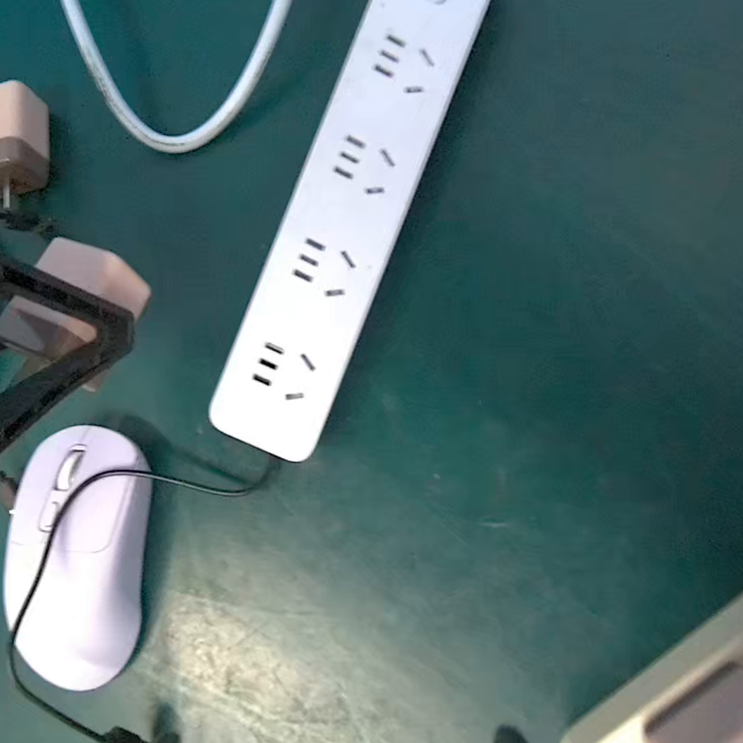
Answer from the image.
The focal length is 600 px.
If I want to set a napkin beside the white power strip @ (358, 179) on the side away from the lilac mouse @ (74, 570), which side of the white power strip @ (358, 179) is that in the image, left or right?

right

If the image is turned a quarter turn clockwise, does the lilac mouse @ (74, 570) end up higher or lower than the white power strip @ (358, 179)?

higher

